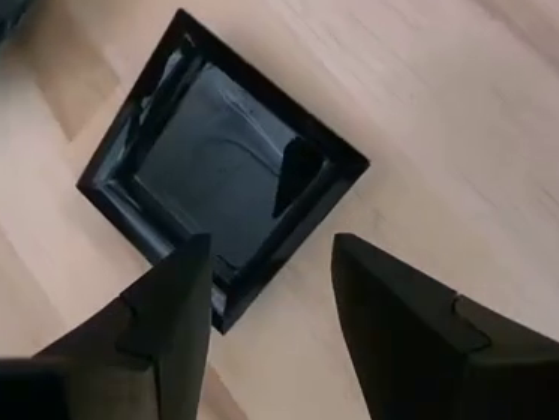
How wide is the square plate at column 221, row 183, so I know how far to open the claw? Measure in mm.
66
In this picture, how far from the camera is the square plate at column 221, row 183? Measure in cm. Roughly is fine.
14
